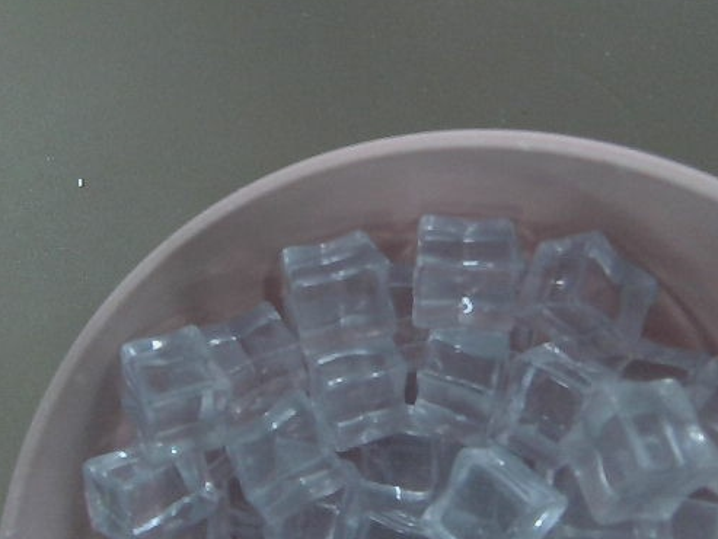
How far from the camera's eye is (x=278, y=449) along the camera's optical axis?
170mm

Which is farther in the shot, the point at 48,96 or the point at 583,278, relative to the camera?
the point at 48,96

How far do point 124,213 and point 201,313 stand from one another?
0.11 m

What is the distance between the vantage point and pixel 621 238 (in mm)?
155

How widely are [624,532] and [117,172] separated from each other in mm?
216

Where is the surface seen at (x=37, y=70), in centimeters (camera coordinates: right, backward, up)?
(-13.5, -28.2, 8.4)

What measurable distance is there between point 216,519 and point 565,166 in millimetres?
120

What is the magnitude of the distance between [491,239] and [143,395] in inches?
3.54

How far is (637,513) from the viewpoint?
0.15 m

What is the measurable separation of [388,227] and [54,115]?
0.590 ft

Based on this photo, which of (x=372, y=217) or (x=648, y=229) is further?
(x=372, y=217)

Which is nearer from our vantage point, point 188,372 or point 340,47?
point 188,372

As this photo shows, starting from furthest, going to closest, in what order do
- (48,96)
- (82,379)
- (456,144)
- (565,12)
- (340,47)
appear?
(48,96), (340,47), (565,12), (82,379), (456,144)

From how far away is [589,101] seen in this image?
221 mm

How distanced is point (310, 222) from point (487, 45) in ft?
0.37

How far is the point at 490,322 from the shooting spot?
16.6 cm

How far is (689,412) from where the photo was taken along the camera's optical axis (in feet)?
0.48

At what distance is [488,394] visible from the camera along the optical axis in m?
0.17

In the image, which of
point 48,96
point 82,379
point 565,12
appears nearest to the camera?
point 82,379

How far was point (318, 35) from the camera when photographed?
249 millimetres

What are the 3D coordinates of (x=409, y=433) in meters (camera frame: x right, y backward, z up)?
(0.013, -0.171, -0.041)

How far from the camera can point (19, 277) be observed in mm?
274

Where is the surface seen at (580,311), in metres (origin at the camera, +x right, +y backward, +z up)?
(0.053, -0.162, -0.010)
